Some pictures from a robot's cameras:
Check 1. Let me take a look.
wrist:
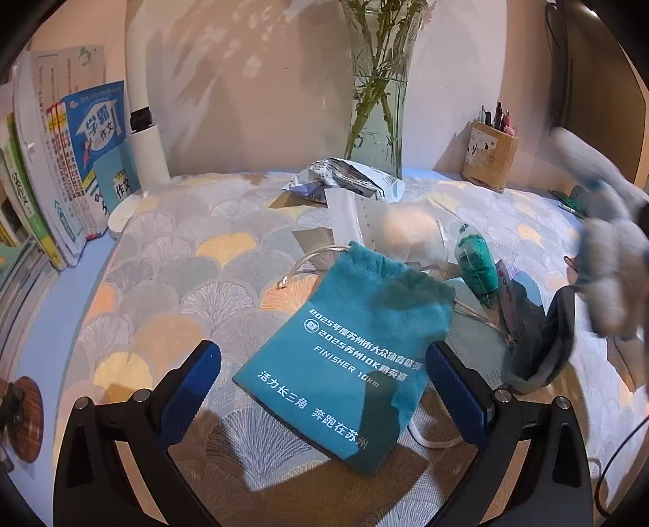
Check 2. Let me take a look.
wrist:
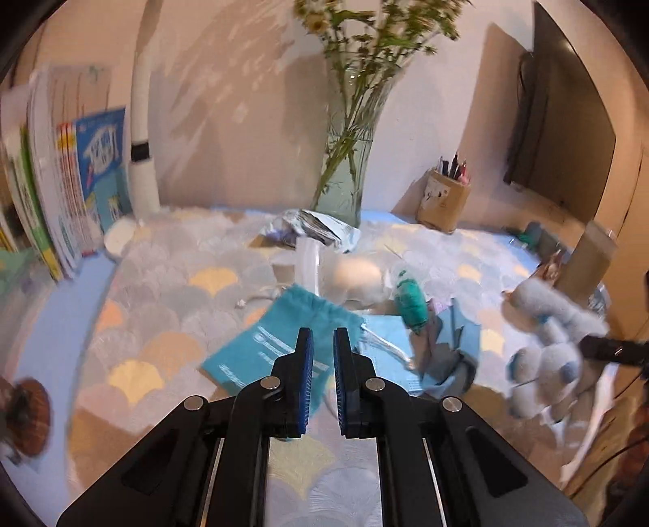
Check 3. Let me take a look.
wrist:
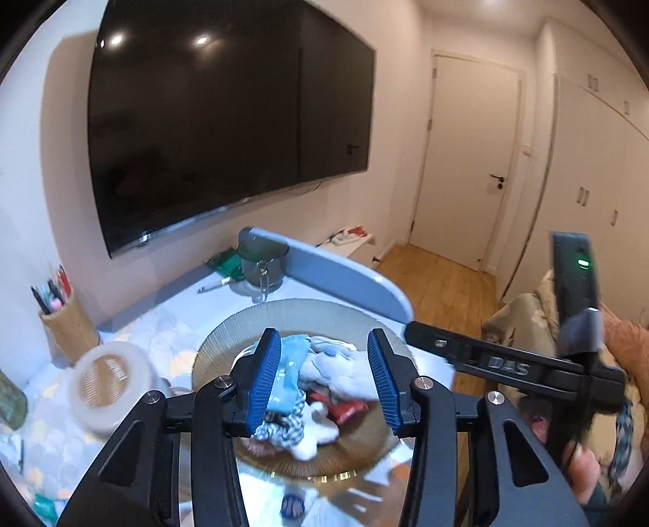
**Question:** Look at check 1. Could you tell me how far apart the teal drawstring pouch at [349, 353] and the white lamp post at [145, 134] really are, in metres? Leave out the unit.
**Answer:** 0.36

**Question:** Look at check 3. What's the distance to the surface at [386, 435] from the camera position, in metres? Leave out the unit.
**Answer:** 0.25

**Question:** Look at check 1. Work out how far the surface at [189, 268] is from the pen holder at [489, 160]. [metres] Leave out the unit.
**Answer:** 0.47

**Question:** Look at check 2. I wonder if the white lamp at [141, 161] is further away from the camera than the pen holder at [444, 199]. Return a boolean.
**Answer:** False

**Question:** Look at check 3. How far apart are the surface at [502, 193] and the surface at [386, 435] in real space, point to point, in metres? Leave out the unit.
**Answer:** 2.37

